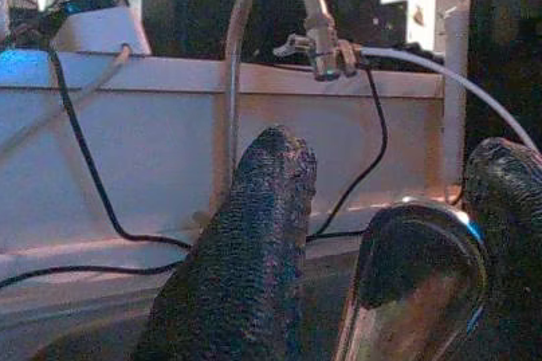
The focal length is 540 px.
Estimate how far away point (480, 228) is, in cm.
8.8
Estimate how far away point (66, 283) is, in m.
0.519
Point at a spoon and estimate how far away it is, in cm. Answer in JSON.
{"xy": [399, 320], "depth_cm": 9.1}
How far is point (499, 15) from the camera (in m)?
0.653
